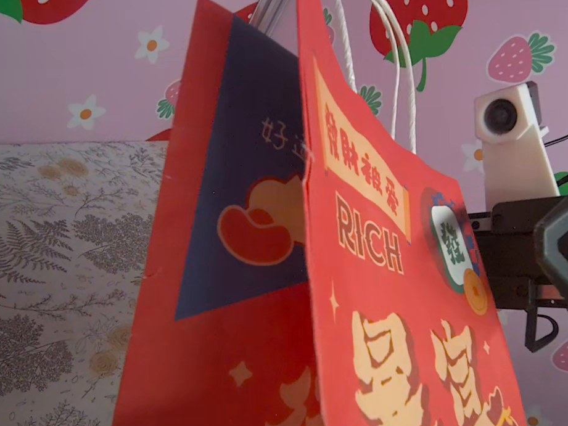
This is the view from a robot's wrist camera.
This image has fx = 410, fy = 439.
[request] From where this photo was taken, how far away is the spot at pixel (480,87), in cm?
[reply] 63.6 cm
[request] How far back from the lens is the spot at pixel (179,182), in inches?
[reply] 5.0 in
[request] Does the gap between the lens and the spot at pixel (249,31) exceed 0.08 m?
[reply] yes
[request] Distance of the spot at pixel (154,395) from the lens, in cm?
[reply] 10.8 cm
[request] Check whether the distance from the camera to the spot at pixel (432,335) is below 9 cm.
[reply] no
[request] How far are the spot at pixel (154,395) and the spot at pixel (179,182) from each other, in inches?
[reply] 2.1 in
